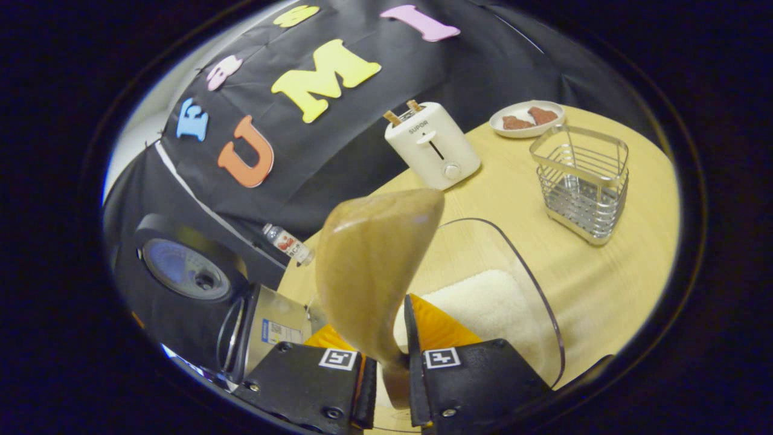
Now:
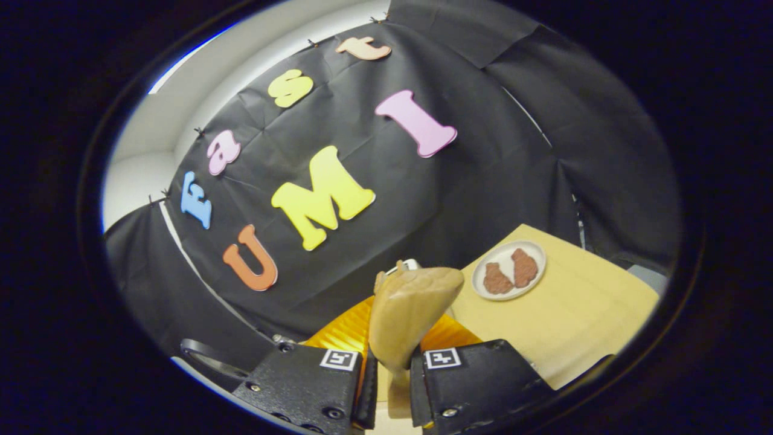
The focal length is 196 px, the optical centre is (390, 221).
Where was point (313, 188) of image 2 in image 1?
[316, 69]
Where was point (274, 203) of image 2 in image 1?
[274, 89]
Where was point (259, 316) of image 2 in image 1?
[254, 223]
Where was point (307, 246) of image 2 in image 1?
[307, 119]
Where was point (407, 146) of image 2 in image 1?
[412, 34]
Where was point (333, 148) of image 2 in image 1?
[338, 40]
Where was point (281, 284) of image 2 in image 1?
[278, 170]
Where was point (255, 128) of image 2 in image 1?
[258, 45]
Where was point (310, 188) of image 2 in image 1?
[313, 69]
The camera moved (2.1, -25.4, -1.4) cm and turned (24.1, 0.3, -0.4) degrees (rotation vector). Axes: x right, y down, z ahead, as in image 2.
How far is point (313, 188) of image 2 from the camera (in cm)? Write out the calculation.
Same point in image 1: (316, 69)
Lens distortion: too large to triangulate
Estimated depth ~ 69.8 cm
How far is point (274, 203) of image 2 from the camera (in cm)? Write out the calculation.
Same point in image 1: (274, 89)
Lens distortion: too large to triangulate
Estimated depth ~ 70.5 cm
